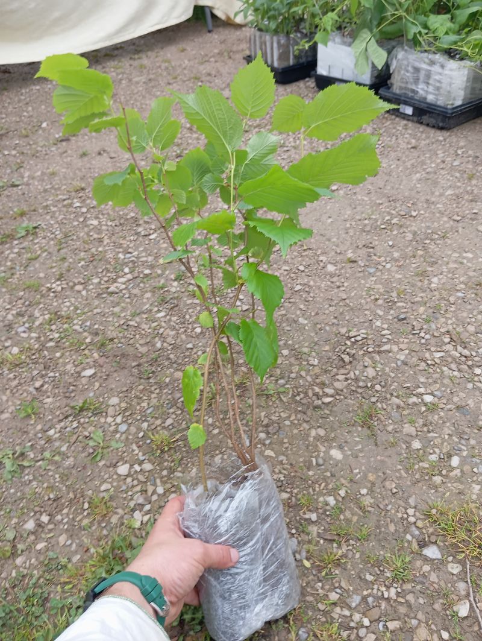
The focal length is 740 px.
Measured from the camera, the green leaf at pixel <340, 163> is 689 millimeters away.
The nearer to the camera, of the green foliage at pixel <243, 213> and the spot at pixel <71, 507>, is the green foliage at pixel <243, 213>.
Looking through the camera, the spot at pixel <347, 460> is about 1113 millimeters away.
The distance from the camera to the spot at pixel <228, 529> is 855 millimeters.
The spot at pixel <225, 548> sits 854 millimeters from the camera.
